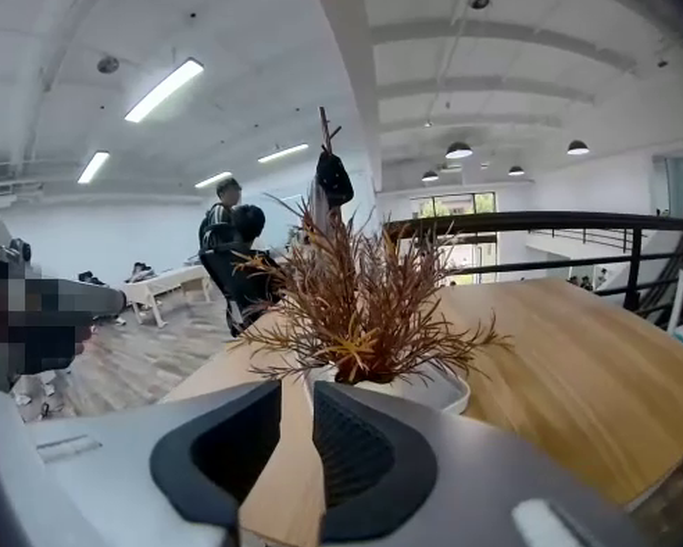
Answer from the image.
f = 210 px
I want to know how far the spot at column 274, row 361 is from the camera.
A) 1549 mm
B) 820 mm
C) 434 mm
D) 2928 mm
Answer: C
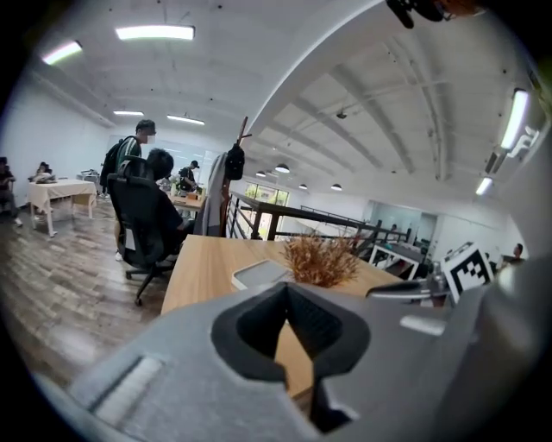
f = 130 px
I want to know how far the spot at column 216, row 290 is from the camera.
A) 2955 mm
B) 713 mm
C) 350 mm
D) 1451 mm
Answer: C
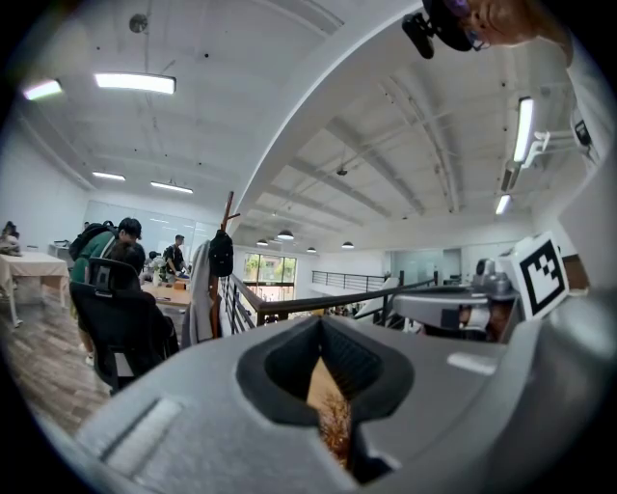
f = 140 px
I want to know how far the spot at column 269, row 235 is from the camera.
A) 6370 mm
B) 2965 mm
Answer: A
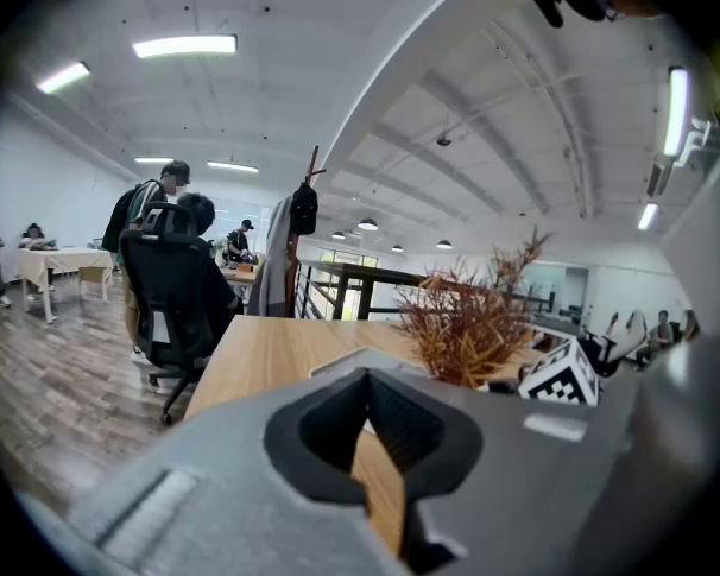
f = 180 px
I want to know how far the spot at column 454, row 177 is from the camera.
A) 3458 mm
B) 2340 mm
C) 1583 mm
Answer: A
